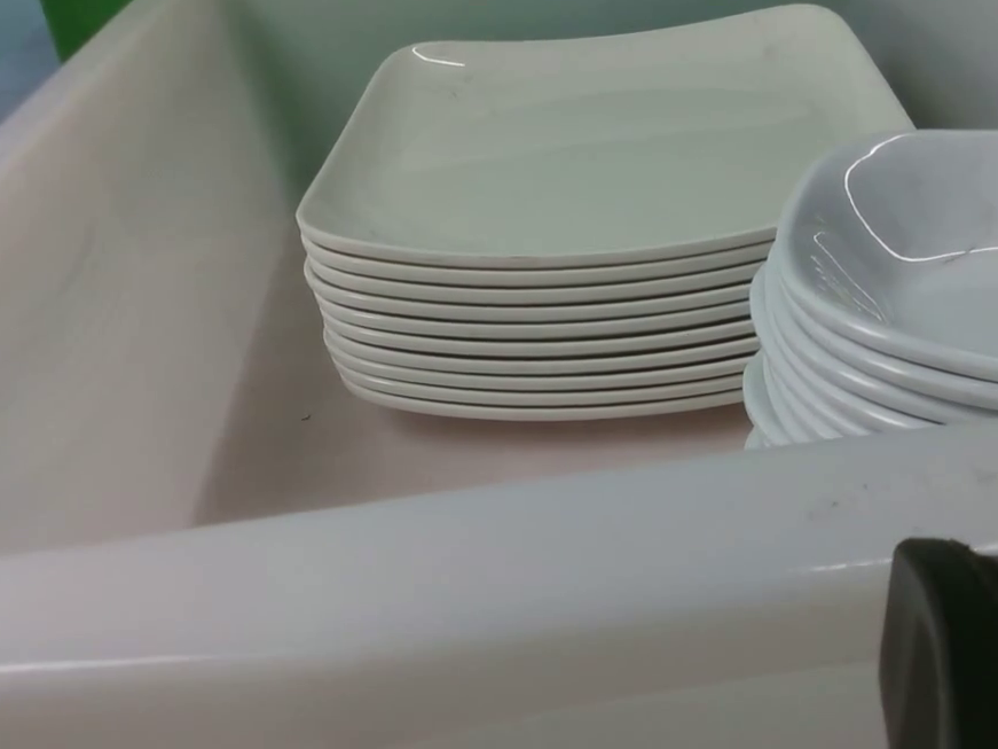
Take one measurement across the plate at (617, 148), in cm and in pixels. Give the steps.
Real size ≈ 23.6 cm
Edges: (318, 174), (906, 114)
Size in pixels = sqrt((906 - 318)^2 + (174 - 114)^2) = 591 px
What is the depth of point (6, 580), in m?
0.142
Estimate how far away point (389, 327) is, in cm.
36.1
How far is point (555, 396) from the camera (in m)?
0.366
